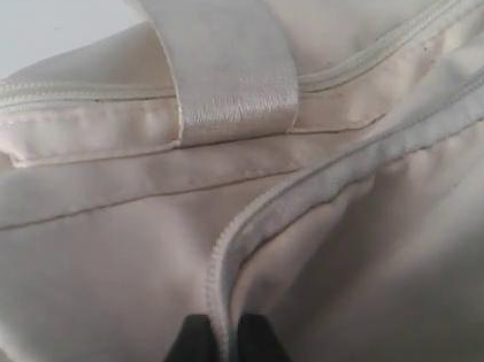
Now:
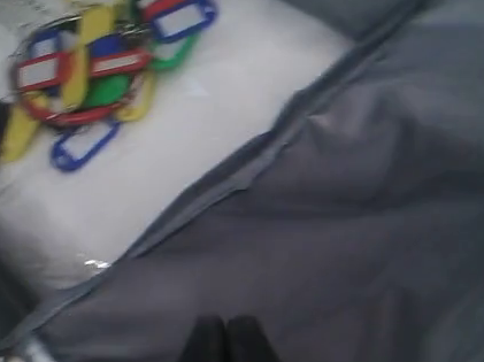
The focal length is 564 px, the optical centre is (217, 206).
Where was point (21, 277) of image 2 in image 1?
out of view
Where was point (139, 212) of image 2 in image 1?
out of view
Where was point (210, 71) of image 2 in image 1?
out of view
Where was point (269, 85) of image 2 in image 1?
out of view
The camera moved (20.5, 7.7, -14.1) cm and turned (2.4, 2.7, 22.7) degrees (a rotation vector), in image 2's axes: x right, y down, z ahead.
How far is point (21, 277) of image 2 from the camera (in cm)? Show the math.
Match in image 1: out of view, so can't triangulate
Estimated depth ≈ 34.0 cm
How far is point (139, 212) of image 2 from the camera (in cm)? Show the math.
Match in image 1: out of view, so can't triangulate
Estimated depth ≈ 35.3 cm
